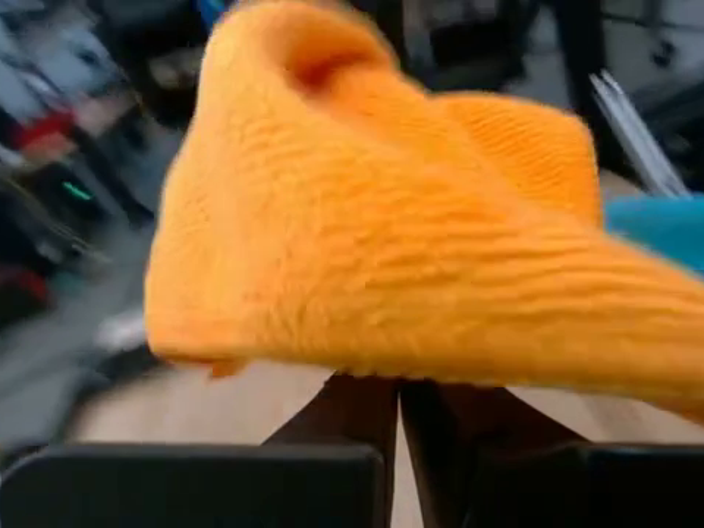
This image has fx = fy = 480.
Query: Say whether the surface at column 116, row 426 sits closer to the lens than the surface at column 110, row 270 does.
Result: Yes
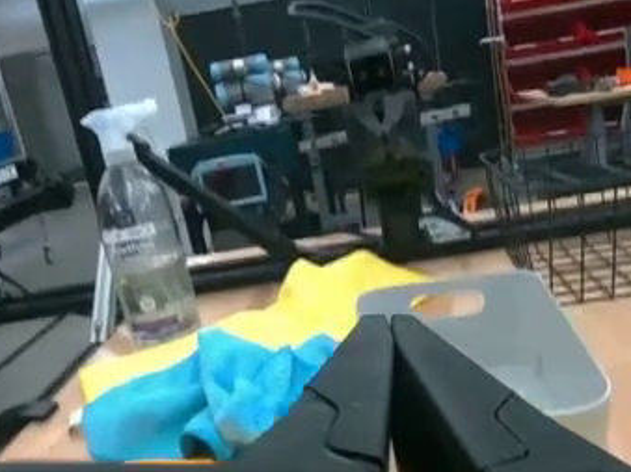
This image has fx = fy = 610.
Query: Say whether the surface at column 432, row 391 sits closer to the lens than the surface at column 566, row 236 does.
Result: Yes
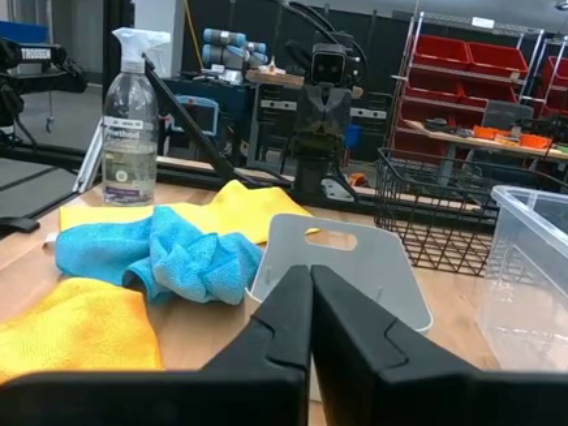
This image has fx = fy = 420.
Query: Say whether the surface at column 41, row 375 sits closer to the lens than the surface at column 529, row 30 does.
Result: Yes
